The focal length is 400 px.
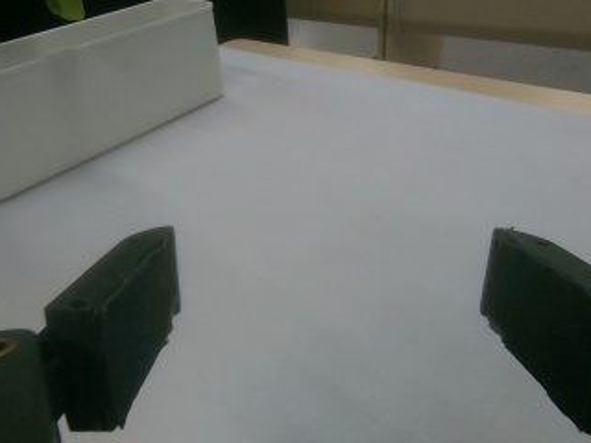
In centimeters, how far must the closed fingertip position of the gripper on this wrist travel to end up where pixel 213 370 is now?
11.6

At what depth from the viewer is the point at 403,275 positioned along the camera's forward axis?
9.02 inches

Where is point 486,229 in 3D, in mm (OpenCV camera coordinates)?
(120, 5, 251)

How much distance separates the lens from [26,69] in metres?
0.301

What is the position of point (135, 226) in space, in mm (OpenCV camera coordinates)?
(-115, 3, 288)

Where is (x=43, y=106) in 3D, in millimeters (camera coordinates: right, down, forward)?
(-203, -93, 320)

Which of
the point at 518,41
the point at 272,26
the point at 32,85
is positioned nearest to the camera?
the point at 32,85

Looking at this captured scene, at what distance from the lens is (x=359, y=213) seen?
0.904ft

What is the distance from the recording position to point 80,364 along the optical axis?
65mm

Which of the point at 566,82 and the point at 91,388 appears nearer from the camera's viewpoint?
the point at 91,388

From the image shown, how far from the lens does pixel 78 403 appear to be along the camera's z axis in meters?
0.067

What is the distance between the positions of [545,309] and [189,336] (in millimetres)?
175

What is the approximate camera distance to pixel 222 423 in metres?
0.175

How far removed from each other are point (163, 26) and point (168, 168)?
0.134 m

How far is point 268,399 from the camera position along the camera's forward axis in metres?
0.182

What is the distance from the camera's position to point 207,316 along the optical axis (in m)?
0.220

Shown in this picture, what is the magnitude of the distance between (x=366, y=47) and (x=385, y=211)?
1.802 m

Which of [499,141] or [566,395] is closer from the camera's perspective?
[566,395]

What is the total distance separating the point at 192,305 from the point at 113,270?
159 mm

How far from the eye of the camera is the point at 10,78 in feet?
0.972

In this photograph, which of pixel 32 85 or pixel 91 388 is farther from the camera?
pixel 32 85

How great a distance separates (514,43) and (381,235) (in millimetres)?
1813

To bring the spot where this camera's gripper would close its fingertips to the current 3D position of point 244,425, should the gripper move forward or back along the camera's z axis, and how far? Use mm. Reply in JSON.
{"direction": "forward", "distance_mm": 61}

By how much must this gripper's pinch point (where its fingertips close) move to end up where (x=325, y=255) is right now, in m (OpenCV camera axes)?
(0.011, 0.015, 0.135)

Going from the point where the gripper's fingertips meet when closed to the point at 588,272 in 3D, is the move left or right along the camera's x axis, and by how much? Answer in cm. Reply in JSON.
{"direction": "right", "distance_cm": 4.7}

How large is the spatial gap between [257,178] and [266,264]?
0.318 feet

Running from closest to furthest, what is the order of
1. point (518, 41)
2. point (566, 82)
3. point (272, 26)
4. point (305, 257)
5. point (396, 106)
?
point (305, 257), point (396, 106), point (272, 26), point (518, 41), point (566, 82)
